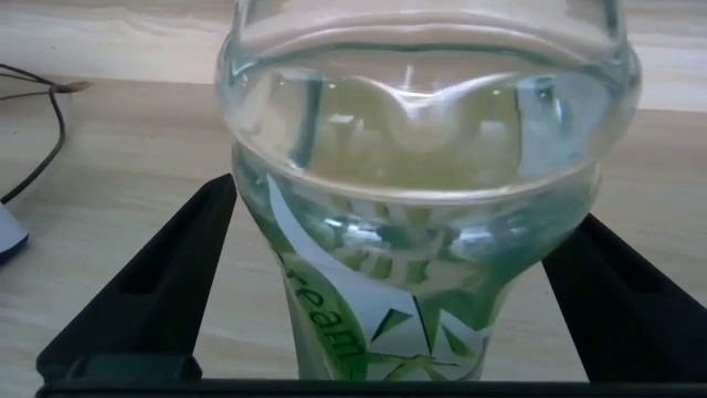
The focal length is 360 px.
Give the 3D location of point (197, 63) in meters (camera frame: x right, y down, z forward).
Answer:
(-0.212, -0.185, 0.488)

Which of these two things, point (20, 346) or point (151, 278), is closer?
point (151, 278)

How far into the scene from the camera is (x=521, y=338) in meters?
0.194

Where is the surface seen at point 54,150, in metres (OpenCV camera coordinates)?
(-0.308, -0.051, 0.369)

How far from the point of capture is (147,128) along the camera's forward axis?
0.404 metres

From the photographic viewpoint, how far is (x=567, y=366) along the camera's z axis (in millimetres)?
182

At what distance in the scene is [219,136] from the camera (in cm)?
38.0

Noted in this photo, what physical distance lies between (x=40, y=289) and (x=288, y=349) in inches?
6.93

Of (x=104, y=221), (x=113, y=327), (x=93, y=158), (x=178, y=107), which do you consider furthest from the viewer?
(x=178, y=107)

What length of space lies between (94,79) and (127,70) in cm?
6.2

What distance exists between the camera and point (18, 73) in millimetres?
536

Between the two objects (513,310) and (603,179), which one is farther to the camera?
(603,179)

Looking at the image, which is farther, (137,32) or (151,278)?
(137,32)

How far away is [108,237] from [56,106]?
313 millimetres

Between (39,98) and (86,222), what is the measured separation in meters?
0.344

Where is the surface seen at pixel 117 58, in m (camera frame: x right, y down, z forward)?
(-0.339, -0.204, 0.514)

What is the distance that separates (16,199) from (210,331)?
0.822 feet

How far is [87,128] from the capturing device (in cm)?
41.2

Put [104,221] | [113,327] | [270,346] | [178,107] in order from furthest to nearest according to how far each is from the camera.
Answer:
[178,107], [104,221], [270,346], [113,327]

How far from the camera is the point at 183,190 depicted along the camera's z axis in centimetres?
30.9

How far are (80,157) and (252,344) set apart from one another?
0.991 feet

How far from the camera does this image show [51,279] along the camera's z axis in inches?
9.44

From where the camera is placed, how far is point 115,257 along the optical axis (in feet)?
0.827
